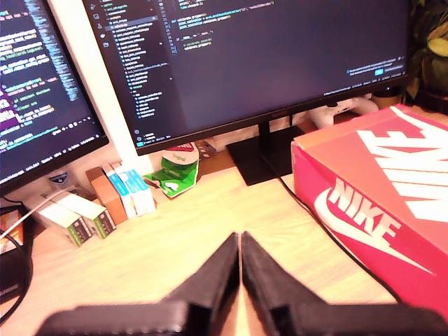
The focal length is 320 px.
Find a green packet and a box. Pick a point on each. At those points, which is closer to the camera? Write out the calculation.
Green packet: at (176, 176), depth ≈ 67.4 cm
Box: at (106, 192), depth ≈ 58.9 cm
Comparison: 58.9 < 67.4
Answer: box
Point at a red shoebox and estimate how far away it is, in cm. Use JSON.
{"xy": [371, 173], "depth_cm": 41.6}
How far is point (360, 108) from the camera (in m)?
0.767
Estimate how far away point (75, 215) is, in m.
0.550
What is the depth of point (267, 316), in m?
0.078
